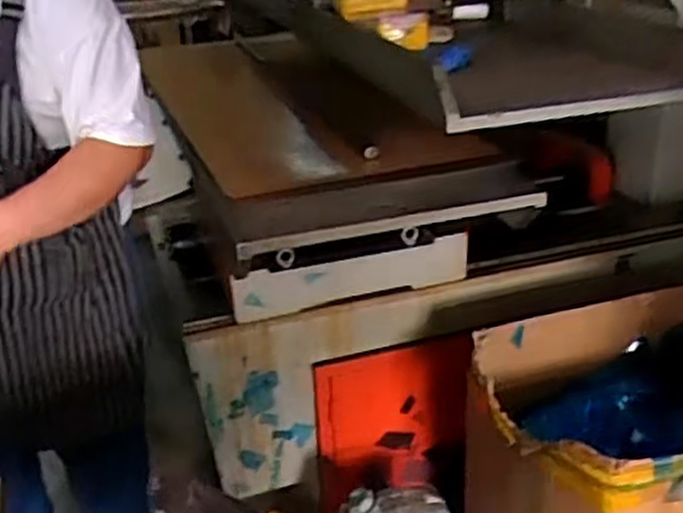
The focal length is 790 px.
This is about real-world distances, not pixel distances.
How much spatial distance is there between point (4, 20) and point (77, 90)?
4.66 inches

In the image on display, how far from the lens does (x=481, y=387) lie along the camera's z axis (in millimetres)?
1394

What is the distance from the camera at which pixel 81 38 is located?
3.385ft

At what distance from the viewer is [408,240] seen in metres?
1.501

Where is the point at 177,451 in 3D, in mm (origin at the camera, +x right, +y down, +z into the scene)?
(-399, 477, 1917)

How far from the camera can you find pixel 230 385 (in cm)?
155.2

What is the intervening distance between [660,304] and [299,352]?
71.5 centimetres

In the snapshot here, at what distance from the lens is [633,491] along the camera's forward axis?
1089mm

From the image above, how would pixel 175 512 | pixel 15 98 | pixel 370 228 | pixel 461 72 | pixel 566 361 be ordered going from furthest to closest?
pixel 461 72, pixel 566 361, pixel 370 228, pixel 15 98, pixel 175 512

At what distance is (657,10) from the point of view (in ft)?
7.337

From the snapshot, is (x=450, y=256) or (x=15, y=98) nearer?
(x=15, y=98)

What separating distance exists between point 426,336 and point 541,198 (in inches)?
20.84

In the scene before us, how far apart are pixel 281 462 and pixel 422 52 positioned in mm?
884

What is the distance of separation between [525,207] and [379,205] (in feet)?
0.780

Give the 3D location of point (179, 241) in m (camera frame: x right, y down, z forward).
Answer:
(-0.385, -0.035, 1.888)

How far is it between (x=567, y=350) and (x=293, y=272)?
0.533 metres

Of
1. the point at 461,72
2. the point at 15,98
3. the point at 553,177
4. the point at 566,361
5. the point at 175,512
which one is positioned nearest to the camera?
the point at 175,512

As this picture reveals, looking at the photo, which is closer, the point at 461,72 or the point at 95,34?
the point at 95,34

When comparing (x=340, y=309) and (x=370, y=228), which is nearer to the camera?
(x=370, y=228)

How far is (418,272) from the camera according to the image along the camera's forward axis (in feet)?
5.128

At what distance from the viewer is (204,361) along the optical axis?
1520 mm

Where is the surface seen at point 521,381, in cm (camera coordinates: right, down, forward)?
(33.3, 23.1, 145.3)

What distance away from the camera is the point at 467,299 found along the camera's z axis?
1677mm
